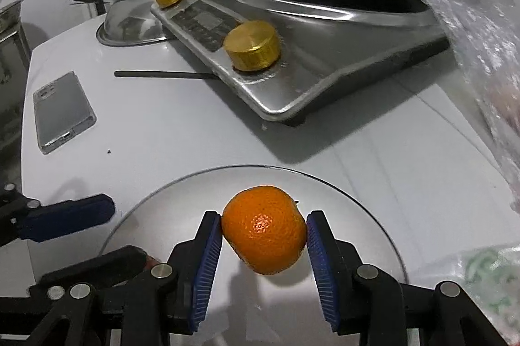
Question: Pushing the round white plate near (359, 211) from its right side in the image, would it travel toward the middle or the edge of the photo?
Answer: the middle

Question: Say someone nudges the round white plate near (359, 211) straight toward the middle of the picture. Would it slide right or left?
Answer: left

